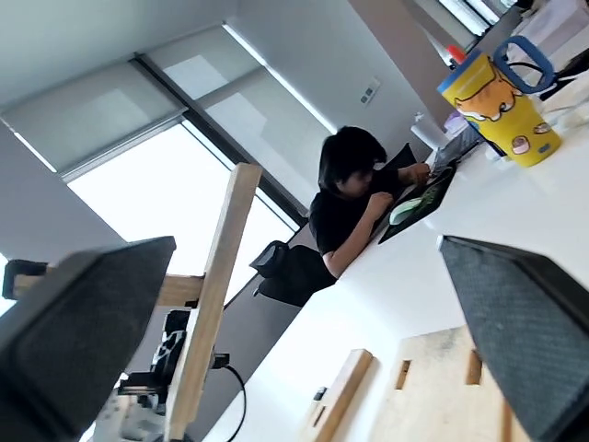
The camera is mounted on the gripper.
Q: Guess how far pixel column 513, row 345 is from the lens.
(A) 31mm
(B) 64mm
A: (B)
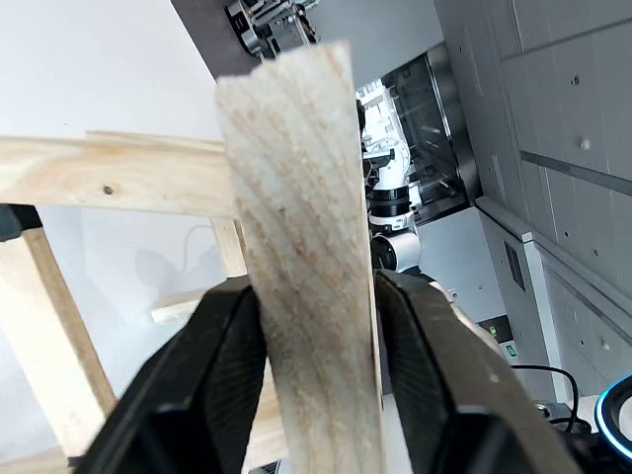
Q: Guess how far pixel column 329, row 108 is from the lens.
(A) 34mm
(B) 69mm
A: (B)
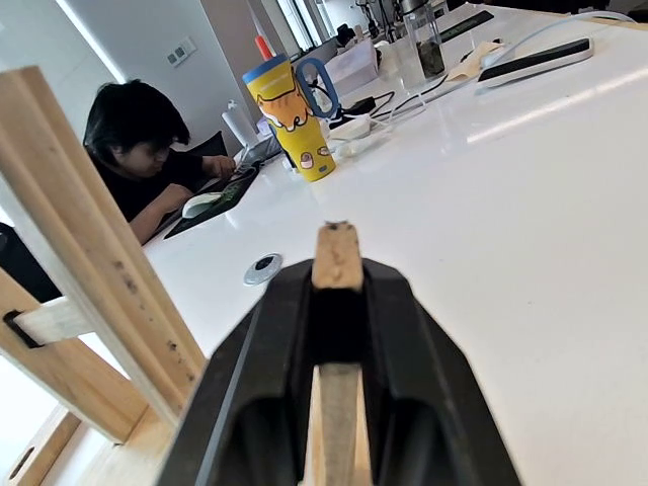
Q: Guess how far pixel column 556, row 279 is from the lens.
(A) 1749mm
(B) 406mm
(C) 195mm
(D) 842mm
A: (C)
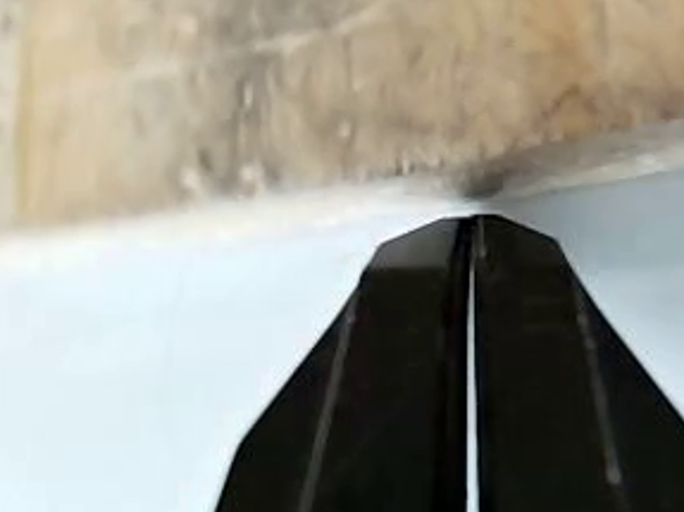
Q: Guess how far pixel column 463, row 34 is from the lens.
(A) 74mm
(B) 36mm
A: (A)
